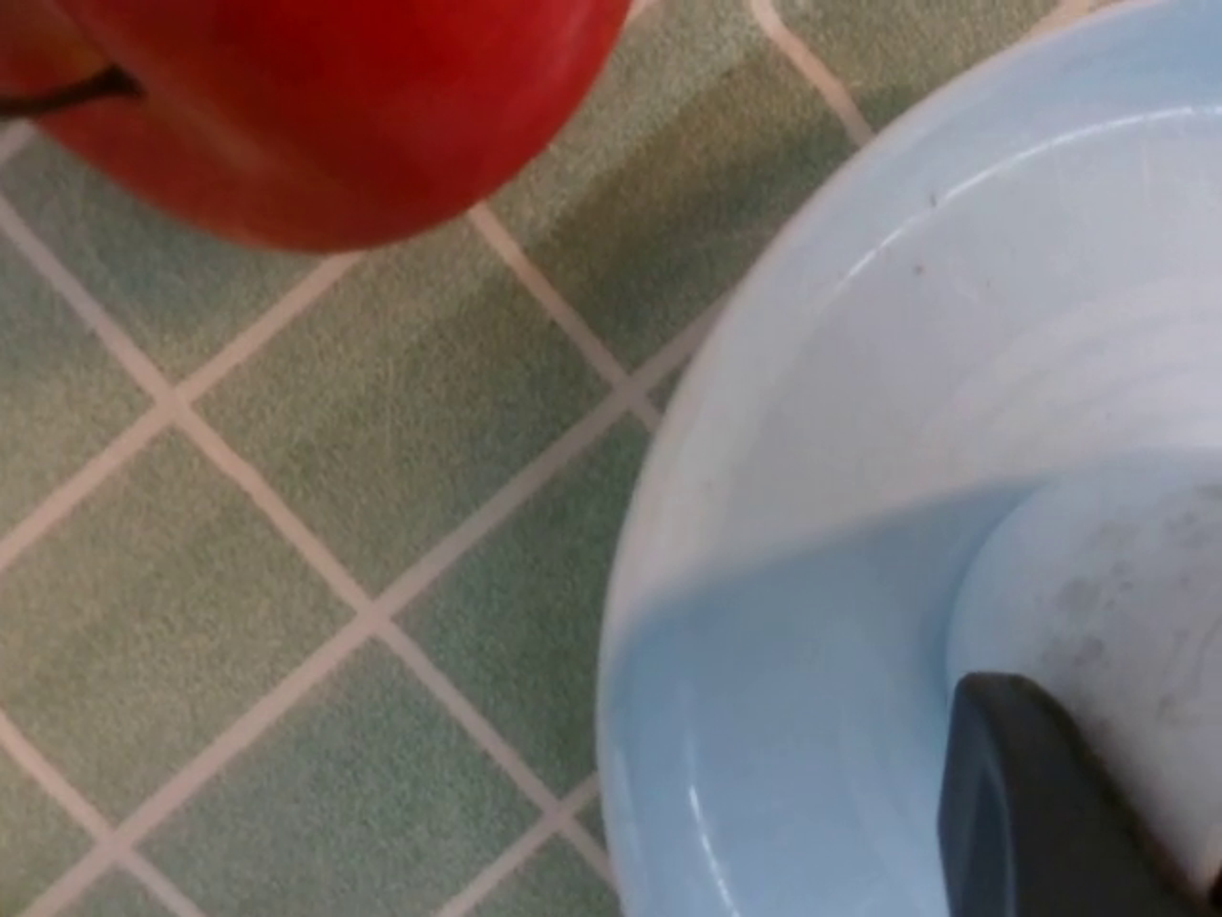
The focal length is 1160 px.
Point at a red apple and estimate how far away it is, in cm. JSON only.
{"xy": [306, 107], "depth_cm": 10.7}
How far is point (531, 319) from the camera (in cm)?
16.2
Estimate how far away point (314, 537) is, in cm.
16.2
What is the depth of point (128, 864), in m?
0.164
